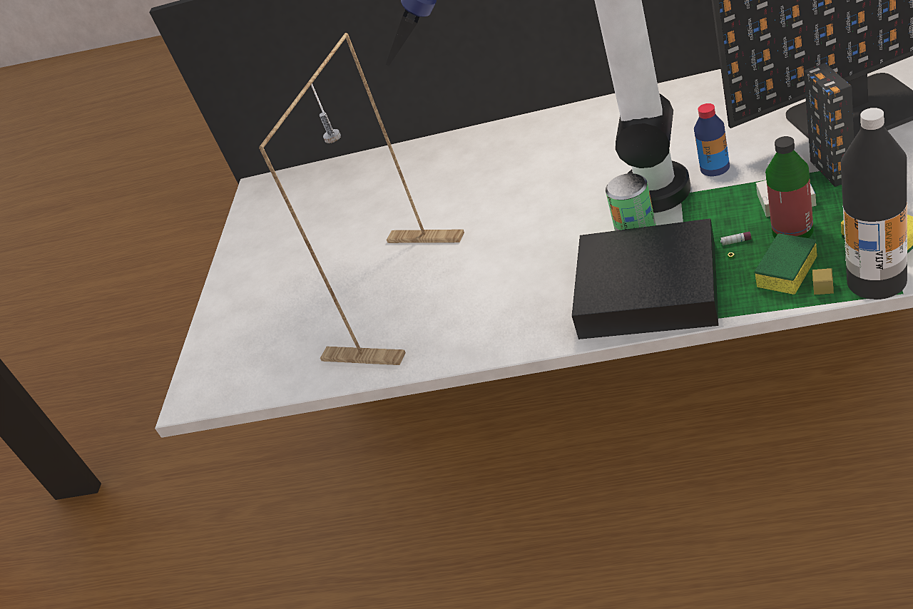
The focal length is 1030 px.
how far the box at column 828, row 120 from the block at column 822, row 281
In m, please. 0.30m
How far does the box at column 828, row 120 lie from the point of view of this shot? In m, please. 1.73m
distance from camera to the block at column 822, row 281? In m, please. 1.61m
Where along the depth axis is the battery at column 735, row 238, counting from the camera? In m, please. 1.76m
